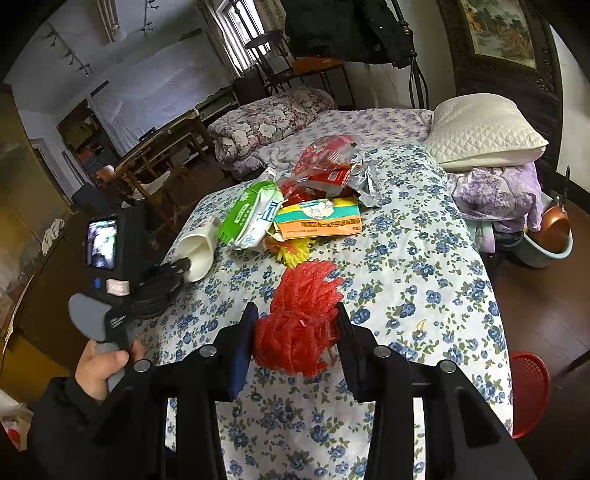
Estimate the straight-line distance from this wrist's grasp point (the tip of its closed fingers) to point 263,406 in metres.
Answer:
0.11

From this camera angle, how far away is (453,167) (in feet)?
1.37

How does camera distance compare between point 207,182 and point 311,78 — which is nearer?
point 311,78

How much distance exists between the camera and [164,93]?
2.21 metres

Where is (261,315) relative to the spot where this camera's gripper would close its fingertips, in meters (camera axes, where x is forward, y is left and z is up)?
(0.102, 0.038, -0.030)

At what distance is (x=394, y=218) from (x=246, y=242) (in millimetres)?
174

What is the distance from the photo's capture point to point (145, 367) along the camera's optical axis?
6.1cm

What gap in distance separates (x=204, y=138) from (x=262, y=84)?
1.25 meters

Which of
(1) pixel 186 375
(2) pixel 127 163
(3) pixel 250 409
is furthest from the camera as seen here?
(2) pixel 127 163

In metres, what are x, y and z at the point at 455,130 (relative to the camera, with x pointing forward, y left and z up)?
(0.408, -0.400, 0.305)

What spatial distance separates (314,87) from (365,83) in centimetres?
39.6

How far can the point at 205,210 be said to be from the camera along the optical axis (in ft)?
1.49

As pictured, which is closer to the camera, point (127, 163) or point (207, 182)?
point (127, 163)

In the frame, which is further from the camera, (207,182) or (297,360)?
(207,182)

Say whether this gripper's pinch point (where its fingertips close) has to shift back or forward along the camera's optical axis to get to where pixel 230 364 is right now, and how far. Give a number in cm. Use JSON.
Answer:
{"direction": "back", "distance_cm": 5.7}

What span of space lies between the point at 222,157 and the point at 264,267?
127.2 centimetres

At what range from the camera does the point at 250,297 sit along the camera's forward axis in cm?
25.3

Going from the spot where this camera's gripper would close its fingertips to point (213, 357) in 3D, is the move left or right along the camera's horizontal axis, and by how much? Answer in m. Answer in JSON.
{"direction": "left", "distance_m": 0.031}

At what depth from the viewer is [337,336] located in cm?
9.5

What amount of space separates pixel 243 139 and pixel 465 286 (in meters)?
1.25

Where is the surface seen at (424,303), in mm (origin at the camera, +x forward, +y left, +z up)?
(175, -114, -45)

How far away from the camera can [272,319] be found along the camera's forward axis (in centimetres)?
10.2

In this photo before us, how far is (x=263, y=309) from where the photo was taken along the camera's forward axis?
0.23 meters

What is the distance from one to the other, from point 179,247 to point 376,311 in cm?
25.1

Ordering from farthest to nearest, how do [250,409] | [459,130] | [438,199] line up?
1. [459,130]
2. [438,199]
3. [250,409]

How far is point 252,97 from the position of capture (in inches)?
102.85

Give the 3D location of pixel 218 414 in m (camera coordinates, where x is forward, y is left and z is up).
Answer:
(0.167, 0.074, -0.155)
